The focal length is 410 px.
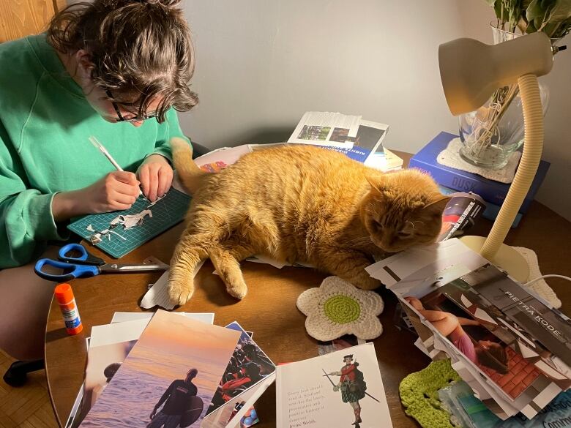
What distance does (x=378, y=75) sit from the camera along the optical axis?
4.70ft

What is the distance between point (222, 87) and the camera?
5.60 feet

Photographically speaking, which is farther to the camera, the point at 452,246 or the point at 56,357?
the point at 452,246

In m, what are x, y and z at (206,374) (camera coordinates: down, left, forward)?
(0.29, 0.14, 0.74)

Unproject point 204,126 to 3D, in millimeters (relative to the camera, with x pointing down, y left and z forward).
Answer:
(-393, 365, 1855)

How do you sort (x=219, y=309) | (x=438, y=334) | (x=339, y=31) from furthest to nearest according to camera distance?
(x=339, y=31)
(x=219, y=309)
(x=438, y=334)

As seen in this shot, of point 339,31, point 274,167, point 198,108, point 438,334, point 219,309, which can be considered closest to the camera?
point 438,334

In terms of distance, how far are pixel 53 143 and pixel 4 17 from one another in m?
0.68

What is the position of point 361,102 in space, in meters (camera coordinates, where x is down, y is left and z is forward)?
(-0.41, -0.28, 1.51)

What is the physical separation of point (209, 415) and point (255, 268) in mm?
385

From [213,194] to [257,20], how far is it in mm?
786

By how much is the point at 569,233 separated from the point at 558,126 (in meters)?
0.34

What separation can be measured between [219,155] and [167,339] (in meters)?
0.75

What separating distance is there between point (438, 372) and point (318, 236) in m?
0.42

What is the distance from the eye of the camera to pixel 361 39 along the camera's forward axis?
4.54 feet

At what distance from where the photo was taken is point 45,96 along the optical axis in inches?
42.4

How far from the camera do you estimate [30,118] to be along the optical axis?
1.06m

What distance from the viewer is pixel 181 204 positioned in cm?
119

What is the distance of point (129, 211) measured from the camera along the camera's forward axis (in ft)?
3.74

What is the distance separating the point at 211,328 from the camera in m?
0.83

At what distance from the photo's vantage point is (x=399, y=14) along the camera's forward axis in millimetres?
1296

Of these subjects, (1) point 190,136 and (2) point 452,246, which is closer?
(2) point 452,246

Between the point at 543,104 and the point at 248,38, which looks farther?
the point at 248,38
